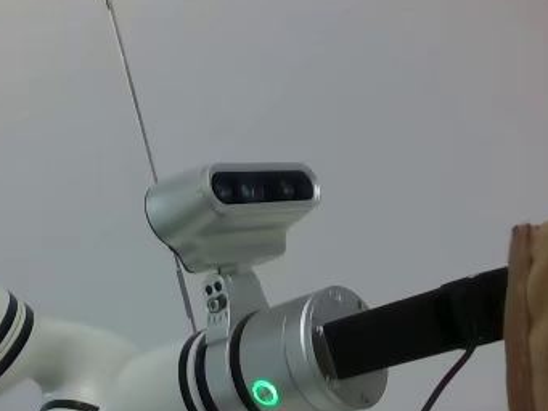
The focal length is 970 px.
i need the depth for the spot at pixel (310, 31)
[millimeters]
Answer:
890
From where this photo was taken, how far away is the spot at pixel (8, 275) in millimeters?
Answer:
827
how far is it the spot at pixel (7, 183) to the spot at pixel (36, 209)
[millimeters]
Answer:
33
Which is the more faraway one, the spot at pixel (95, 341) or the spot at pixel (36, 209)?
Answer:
spot at pixel (36, 209)
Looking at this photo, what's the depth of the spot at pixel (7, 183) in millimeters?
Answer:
828
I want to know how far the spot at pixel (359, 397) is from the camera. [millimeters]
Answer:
471
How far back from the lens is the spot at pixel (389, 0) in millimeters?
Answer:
906
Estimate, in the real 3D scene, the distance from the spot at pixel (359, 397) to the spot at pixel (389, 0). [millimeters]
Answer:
519
